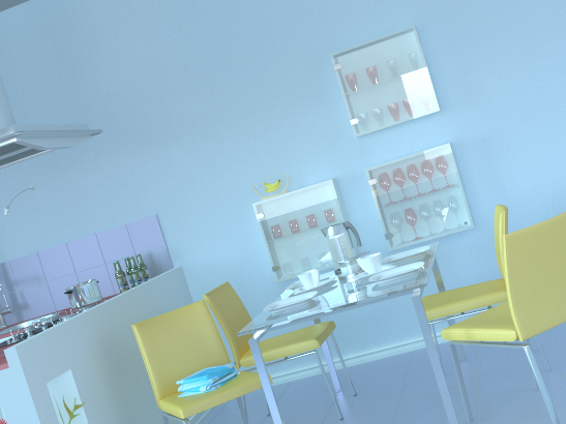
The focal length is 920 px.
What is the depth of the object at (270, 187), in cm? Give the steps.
Edge pixels: (254, 191), (288, 180)
True span ≈ 19.4 cm
Apparent span = √((288 - 254)² + (191 - 180)²) = 36 px
Depth = focal length · true span / apparent span = 920 · 19.4 / 36 = 495.8 cm
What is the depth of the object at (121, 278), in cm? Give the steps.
Edge pixels: (116, 260), (125, 291)
True span ≈ 17.4 cm
Apparent span = √((125 - 116)² + (291 - 260)²) = 32 px
Depth = focal length · true span / apparent span = 920 · 17.4 / 32 = 500.2 cm
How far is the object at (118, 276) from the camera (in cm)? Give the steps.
Edge pixels: (116, 261), (122, 292)
True span ≈ 18.0 cm
Apparent span = √((122 - 116)² + (292 - 261)²) = 32 px
Depth = focal length · true span / apparent span = 920 · 18.0 / 32 = 517.5 cm
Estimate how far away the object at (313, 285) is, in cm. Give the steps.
Edge pixels: (287, 287), (336, 278)
True span ≈ 23.3 cm
Apparent span = √((336 - 287)² + (287 - 278)²) = 50 px
Depth = focal length · true span / apparent span = 920 · 23.3 / 50 = 428.7 cm
